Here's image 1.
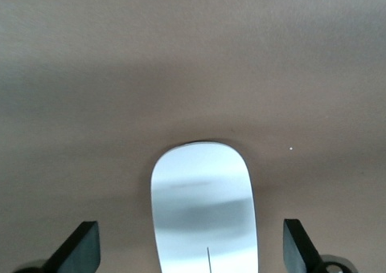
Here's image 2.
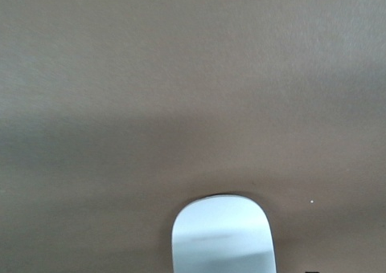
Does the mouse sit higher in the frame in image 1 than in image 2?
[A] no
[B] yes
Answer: B
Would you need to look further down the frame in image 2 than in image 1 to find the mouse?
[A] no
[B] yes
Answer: B
